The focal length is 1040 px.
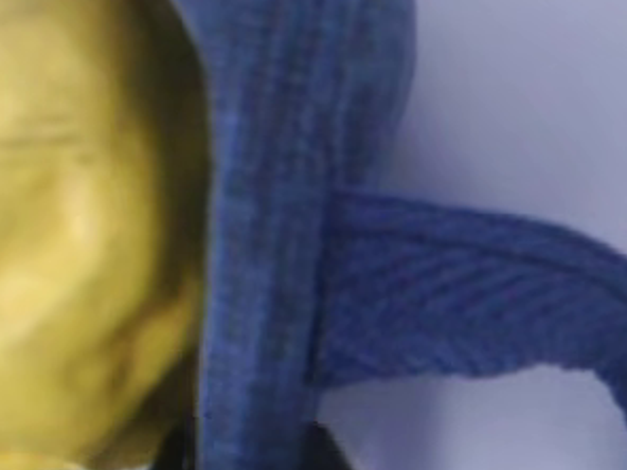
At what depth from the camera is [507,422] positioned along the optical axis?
0.601ft

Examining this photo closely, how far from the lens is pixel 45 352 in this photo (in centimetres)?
10.5

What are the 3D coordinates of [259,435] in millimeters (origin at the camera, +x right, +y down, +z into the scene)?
(-5, 18, 94)

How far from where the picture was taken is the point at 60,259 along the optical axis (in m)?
0.103

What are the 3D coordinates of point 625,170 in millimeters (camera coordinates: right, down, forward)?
(55, -11, 189)

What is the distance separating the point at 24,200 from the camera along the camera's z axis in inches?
4.05

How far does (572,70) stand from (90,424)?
0.126m

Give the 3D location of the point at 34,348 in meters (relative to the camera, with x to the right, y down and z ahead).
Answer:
(-0.028, 0.012, 0.104)

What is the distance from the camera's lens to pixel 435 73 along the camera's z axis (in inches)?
8.75

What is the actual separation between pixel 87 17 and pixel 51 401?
40 mm

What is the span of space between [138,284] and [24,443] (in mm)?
23

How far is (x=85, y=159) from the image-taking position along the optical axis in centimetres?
10.3

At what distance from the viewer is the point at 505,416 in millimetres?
184

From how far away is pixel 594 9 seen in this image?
0.657 feet

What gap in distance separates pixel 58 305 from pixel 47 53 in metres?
0.026

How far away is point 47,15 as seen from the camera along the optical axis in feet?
0.350
